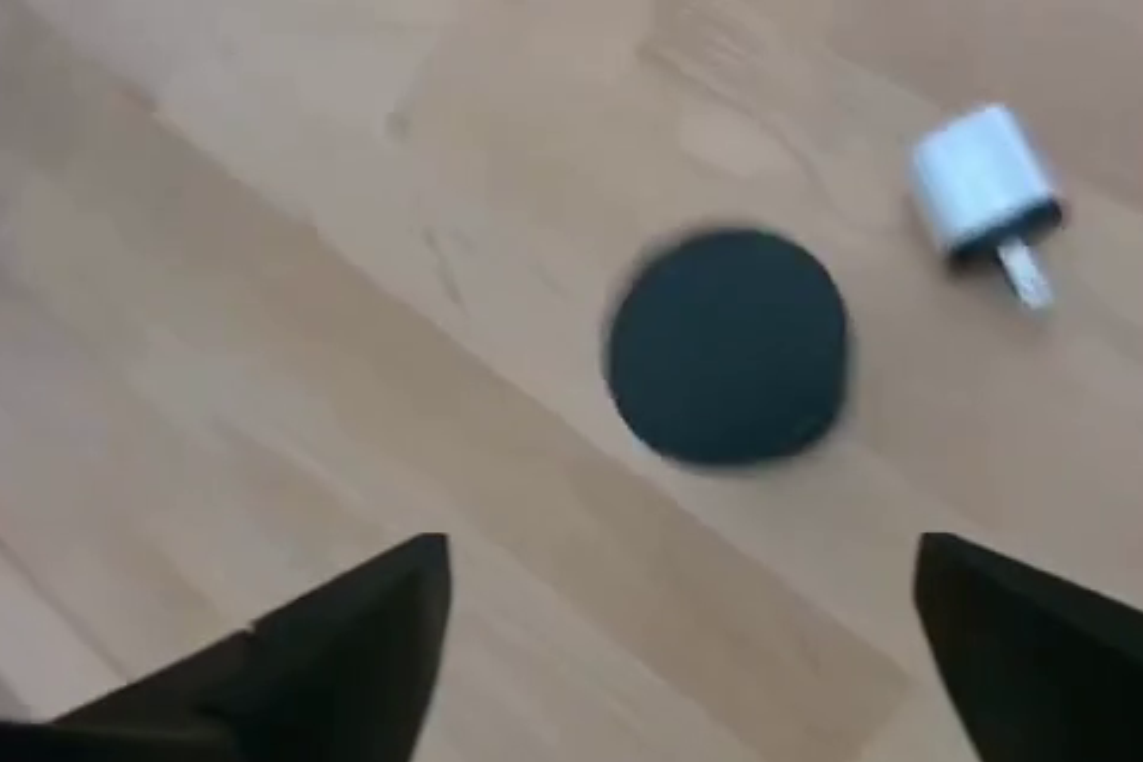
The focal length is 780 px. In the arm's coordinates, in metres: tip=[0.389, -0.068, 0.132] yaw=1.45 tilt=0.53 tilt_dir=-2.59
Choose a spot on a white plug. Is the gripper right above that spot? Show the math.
White plug: at (989, 199)
Going straight down, the gripper lands at: (792, 515)
Offset right in the picture: about 0.052 m
Offset up in the picture: about 0.080 m
Picture right, in the arm's axes = (cos(yaw), sin(yaw)) = (cos(1.45), sin(1.45)) = (0.121, 0.993)
Picture up, in the arm's axes = (-sin(yaw), cos(yaw)) = (-0.993, 0.121)
Move = offset right * picture right + offset up * picture up = 0.052 * (0.121, 0.993) + 0.080 * (-0.993, 0.121) = (-0.073, 0.061) m
Goal = tip + move = (0.389, -0.068) + (-0.073, 0.061) = (0.316, -0.007) m
Distance to move = sqrt((-0.073)^2 + 0.061^2) = 0.095 m
Lined up (within 0.02 m)? 0.095 >= 0.02, so no
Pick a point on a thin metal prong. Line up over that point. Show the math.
Thin metal prong: at (1036, 295)
Going straight down, the gripper lands at: (792, 515)
Offset right in the picture: about 0.064 m
Offset up in the picture: about 0.058 m
Picture right, in the arm's axes = (cos(yaw), sin(yaw)) = (cos(1.45), sin(1.45)) = (0.121, 0.993)
Picture up, in the arm's axes = (-sin(yaw), cos(yaw)) = (-0.993, 0.121)
Move = offset right * picture right + offset up * picture up = 0.064 * (0.121, 0.993) + 0.058 * (-0.993, 0.121) = (-0.050, 0.071) m
Goal = tip + move = (0.389, -0.068) + (-0.050, 0.071) = (0.339, 0.003) m
Distance to move = sqrt((-0.050)^2 + 0.071^2) = 0.087 m
Lined up to begin with (within 0.02 m)? 0.087 >= 0.02, so no
